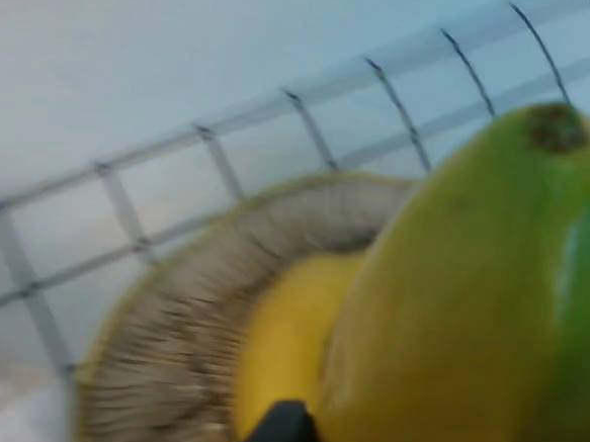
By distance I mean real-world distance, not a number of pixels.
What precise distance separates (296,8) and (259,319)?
0.127 meters

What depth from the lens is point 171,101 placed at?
407mm

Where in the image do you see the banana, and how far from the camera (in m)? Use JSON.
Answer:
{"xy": [488, 321], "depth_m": 0.086}

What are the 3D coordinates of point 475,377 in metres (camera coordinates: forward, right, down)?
(0.088, 0.018, 0.015)

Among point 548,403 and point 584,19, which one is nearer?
point 548,403

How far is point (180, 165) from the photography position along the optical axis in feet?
1.392

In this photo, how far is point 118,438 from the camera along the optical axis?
0.353 metres

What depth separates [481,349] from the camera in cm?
8.7

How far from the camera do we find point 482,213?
0.288ft

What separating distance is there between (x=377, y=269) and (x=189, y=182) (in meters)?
0.331

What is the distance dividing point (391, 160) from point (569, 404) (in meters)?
0.360

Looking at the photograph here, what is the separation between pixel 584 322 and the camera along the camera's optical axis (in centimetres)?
8.6

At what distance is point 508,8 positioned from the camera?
49.2 cm

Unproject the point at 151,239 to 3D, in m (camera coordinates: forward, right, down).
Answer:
(0.411, -0.061, 0.008)

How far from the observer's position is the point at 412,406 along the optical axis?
92 mm

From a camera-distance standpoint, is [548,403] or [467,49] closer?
[548,403]

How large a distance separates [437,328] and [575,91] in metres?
0.425

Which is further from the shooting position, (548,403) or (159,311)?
(159,311)
